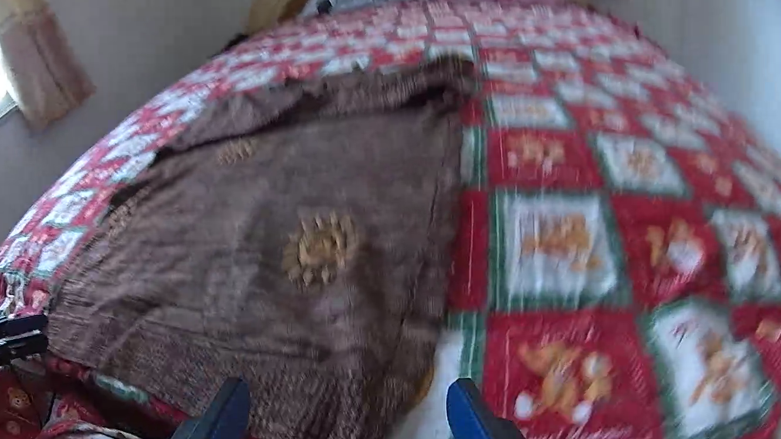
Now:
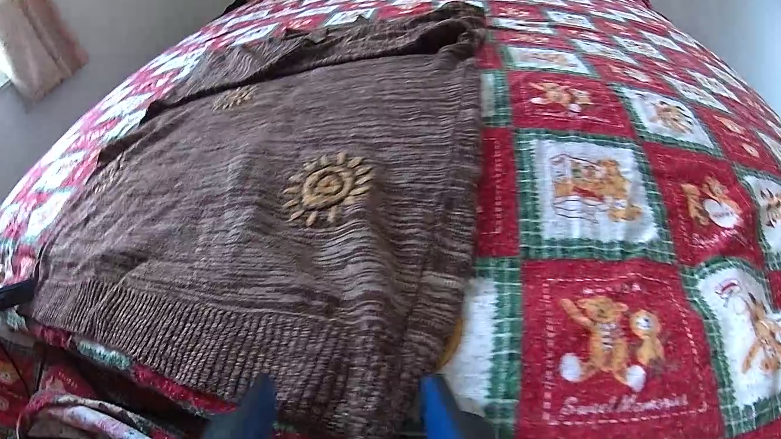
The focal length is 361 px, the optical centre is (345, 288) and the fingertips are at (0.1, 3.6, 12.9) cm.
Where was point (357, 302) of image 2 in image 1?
[344, 353]
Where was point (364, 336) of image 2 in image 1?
[350, 381]
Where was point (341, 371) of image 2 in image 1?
[331, 410]
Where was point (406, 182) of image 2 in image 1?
[390, 246]
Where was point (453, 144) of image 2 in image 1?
[433, 207]
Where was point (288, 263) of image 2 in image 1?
[287, 317]
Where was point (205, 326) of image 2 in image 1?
[216, 369]
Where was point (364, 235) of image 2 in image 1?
[352, 294]
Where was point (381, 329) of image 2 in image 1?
[363, 376]
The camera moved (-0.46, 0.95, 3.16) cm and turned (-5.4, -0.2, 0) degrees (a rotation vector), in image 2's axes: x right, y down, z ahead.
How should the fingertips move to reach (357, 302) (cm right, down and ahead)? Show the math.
Same point in image 1: (344, 353)
Lens distortion: too large to triangulate
Estimated depth ≈ 14.3 cm
Right of the camera = (x − centre x) × depth / focal length = (357 − 345) × 14.3 / 361 = 0.5 cm
Down from the camera = (y − centre y) × depth / focal length = (302 − 288) × 14.3 / 361 = 0.6 cm
Offset = (right, down, depth) − fingertips = (0.5, 0.6, 14.3) − (0.1, 3.6, 12.9) = (0.4, -3.0, 1.4) cm
Between the fingers? no
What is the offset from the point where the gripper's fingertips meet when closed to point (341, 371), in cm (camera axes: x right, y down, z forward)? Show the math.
Same point in image 1: (331, 410)
Lens distortion: small
With the camera's turn undone = (331, 410) rotated by (5.4, 0.2, 0) degrees = (333, 373)
Disparity in x = 333 − 341 = -8 px, too small to triangulate
Estimated depth ≈ 13.0 cm
Right of the camera = (x − centre x) × depth / focal length = (341 − 345) × 13.0 / 361 = -0.1 cm
Down from the camera = (y − centre y) × depth / focal length = (371 − 288) × 13.0 / 361 = 3.0 cm
Offset = (right, down, depth) − fingertips = (-0.1, 3.0, 13.0) − (0.1, 3.6, 12.9) = (-0.2, -0.6, 0.1) cm
Between the fingers? yes
